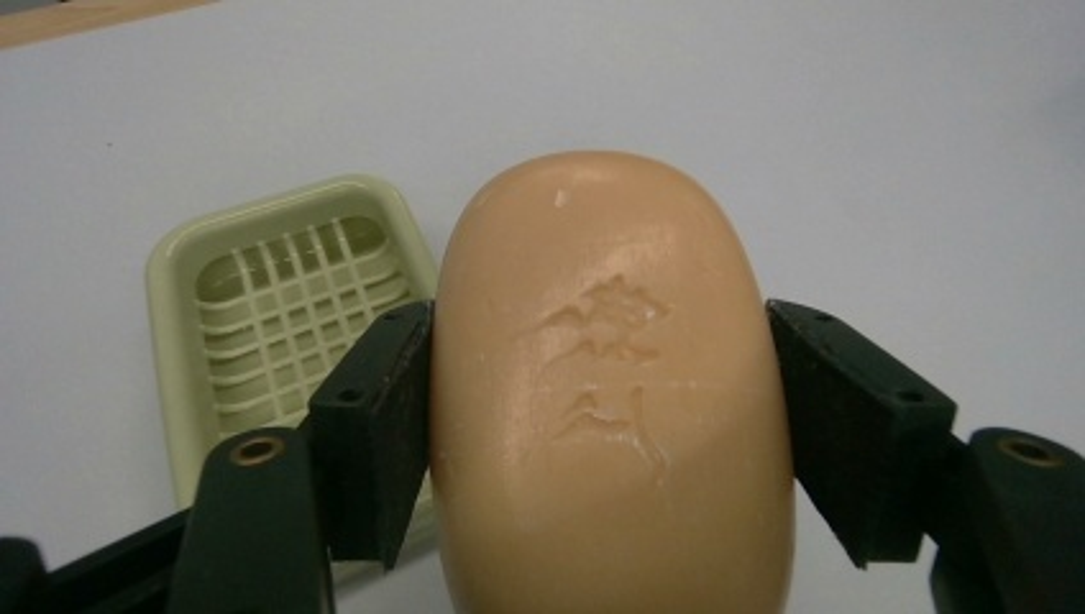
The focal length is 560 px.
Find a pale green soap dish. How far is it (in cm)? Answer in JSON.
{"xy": [275, 313], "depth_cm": 18.3}
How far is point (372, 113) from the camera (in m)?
0.259
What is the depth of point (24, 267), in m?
0.207
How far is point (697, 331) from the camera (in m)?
0.080
